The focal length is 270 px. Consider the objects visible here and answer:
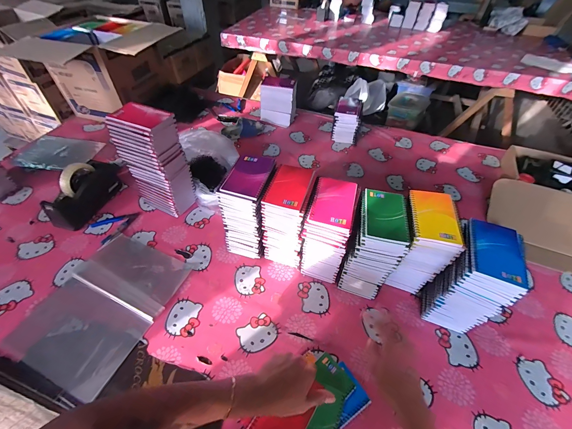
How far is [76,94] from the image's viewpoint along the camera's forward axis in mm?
1121

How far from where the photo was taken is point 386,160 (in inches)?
40.60

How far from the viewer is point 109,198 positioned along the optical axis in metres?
0.841

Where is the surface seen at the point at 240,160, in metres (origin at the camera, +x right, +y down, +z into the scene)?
(-0.107, -0.126, 0.632)

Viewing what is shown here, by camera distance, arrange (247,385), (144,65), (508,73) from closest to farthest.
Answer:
(247,385)
(144,65)
(508,73)

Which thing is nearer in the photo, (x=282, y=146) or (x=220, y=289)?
(x=220, y=289)

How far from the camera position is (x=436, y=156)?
41.69 inches

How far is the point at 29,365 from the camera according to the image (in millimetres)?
547

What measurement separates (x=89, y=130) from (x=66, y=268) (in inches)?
29.04

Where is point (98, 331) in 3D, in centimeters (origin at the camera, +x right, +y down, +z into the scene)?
(-40.7, 25.5, 58.5)

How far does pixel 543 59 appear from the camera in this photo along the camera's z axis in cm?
183.5

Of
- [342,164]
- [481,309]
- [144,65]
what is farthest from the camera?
[144,65]

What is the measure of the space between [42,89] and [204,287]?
2.331m

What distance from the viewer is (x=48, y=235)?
0.755 metres

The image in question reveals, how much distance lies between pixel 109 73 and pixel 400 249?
1.177 metres

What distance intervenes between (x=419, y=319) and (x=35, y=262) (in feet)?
3.182

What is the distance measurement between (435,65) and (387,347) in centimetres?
204.6

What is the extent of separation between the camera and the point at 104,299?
0.626 m

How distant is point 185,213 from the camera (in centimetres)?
81.8

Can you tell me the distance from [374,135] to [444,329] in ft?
2.623

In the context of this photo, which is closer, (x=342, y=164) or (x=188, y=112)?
(x=342, y=164)

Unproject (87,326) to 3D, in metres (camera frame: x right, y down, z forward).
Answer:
(-0.437, 0.246, 0.591)

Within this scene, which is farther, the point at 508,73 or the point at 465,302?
the point at 508,73
